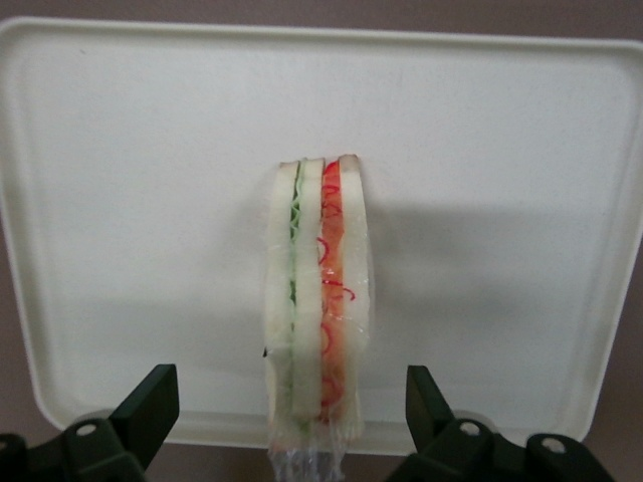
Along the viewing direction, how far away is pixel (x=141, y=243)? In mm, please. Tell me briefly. Pixel (x=141, y=243) has a depth from the camera of 245 mm.
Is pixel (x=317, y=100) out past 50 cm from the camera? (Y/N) N
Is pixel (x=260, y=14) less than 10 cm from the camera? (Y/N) N
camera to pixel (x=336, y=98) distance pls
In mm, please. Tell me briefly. From where the picture was taken, pixel (x=336, y=98) is about 219 mm away.
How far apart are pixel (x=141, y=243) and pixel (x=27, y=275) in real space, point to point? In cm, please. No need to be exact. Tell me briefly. The segment joining pixel (x=141, y=243) and pixel (x=27, y=275) has a length of 8 cm.
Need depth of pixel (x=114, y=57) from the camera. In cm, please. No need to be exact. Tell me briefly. Pixel (x=114, y=57) sits 22 cm from the camera.
